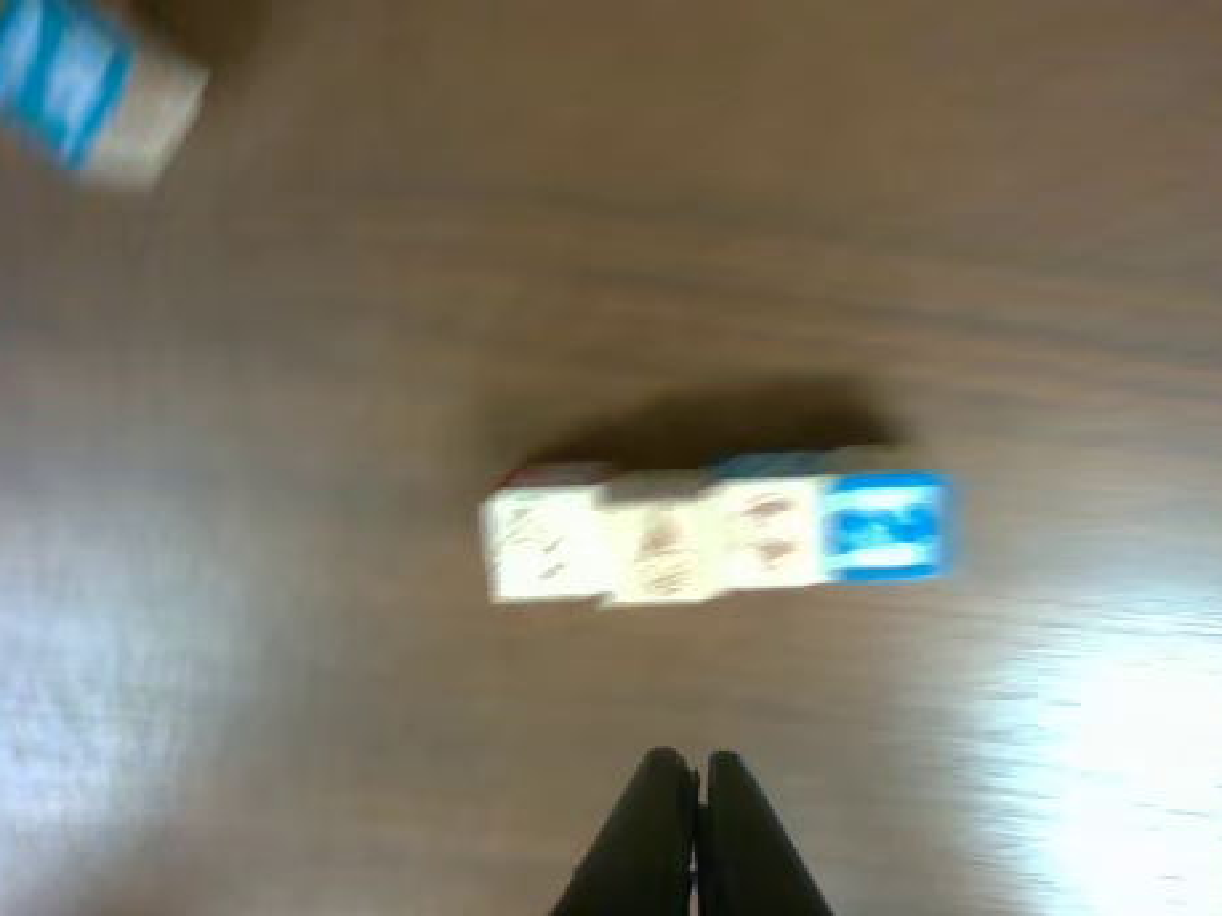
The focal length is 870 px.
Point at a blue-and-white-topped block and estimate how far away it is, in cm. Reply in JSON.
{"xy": [885, 507], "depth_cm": 21.7}
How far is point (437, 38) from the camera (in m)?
0.218
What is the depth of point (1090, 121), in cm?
21.7
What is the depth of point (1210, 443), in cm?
23.8
